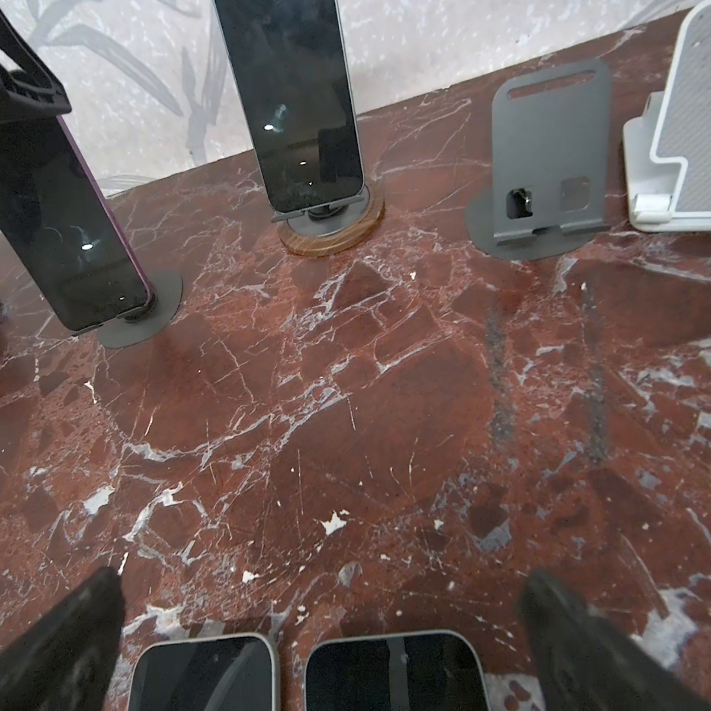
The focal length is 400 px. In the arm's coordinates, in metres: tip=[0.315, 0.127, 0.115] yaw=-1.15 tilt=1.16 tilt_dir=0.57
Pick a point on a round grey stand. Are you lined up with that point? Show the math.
Round grey stand: at (119, 332)
Where the gripper would land if lowered vertically: (384, 633)
Offset right in the image ≈ -0.205 m
Offset up in the image ≈ 0.211 m
Image right, in the arm's axes = (cos(yaw), sin(yaw)) = (cos(-1.15), sin(-1.15)) = (0.408, -0.913)
Image up, in the arm's axes = (-sin(yaw), cos(yaw)) = (0.913, 0.408)
Move = offset right · image right + offset up · image up = -0.205 · (0.408, -0.913) + 0.211 · (0.913, 0.408) = (0.109, 0.273) m
New position = tip + move = (0.315, 0.127) + (0.109, 0.273) = (0.424, 0.400) m
Length of the move = √(0.109² + 0.273²) = 0.294 m
Lined up (within 0.02 m)? 0.294 ≥ 0.02, so no
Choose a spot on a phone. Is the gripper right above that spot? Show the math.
Phone: at (281, 35)
Where the gripper would land if lowered vertically: (384, 633)
Offset right in the image ≈ -0.009 m
Offset up in the image ≈ 0.273 m
Image right, in the arm's axes = (cos(yaw), sin(yaw)) = (cos(-1.15), sin(-1.15)) = (0.408, -0.913)
Image up, in the arm's axes = (-sin(yaw), cos(yaw)) = (0.913, 0.408)
Move = offset right · image right + offset up · image up = -0.009 · (0.408, -0.913) + 0.273 · (0.913, 0.408) = (0.246, 0.120) m
New position = tip + move = (0.315, 0.127) + (0.246, 0.120) = (0.561, 0.247) m
Length of the move = √(0.246² + 0.120²) = 0.274 m
Lined up (within 0.02 m)? 0.274 ≥ 0.02, so no
